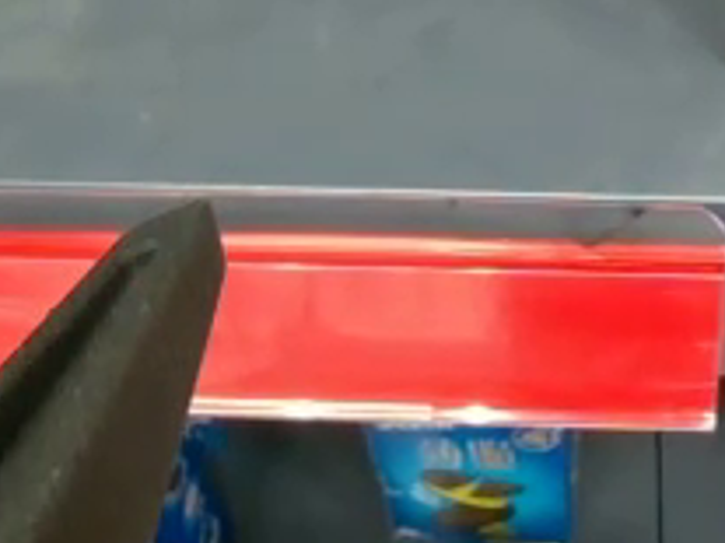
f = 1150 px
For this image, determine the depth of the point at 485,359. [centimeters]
23.2cm
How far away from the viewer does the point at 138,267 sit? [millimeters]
112mm
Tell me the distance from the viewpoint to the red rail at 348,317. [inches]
9.2in
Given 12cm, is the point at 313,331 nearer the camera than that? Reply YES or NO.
NO
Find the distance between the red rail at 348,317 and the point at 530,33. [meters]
0.077m
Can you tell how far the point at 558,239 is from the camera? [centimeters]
22.2cm
